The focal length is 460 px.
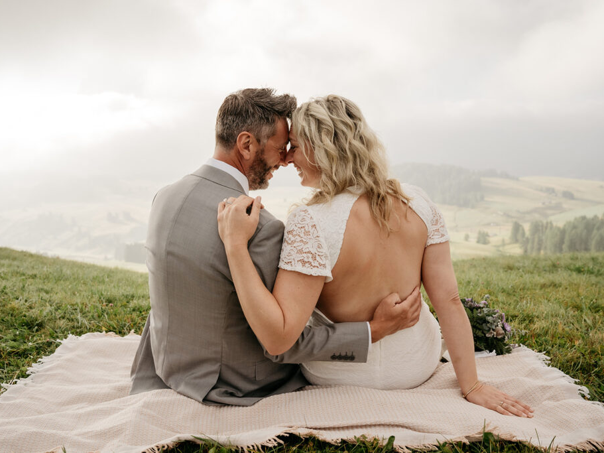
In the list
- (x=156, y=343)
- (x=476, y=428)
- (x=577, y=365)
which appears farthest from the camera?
(x=577, y=365)

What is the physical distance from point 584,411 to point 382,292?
1333mm

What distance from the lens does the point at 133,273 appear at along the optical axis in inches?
420

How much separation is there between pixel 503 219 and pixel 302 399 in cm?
7355

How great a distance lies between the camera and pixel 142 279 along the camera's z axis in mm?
8934

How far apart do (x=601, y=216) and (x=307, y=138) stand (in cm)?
4742

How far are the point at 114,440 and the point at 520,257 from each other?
10.3 meters

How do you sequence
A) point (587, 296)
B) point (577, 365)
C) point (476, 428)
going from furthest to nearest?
point (587, 296) → point (577, 365) → point (476, 428)

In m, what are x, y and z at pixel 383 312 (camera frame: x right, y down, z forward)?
(0.48, 0.51, 2.71)

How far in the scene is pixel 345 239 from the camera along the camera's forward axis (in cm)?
254

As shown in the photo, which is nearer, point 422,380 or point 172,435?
point 172,435

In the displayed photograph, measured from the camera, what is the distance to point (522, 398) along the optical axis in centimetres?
294

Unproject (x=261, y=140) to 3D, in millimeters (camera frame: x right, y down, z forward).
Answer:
(-259, -551, 2953)

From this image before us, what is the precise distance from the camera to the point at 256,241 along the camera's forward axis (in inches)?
95.9

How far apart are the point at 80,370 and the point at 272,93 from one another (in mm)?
2657

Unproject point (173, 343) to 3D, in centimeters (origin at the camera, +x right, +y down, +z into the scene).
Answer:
(-76, 70, 275)

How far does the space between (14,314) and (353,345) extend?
153 inches

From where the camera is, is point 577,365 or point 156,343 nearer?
point 156,343

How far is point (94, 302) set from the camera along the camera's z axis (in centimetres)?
557

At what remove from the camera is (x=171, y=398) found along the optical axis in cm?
276

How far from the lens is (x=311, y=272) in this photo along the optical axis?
2381 millimetres

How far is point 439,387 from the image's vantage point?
120 inches

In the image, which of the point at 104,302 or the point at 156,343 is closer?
the point at 156,343
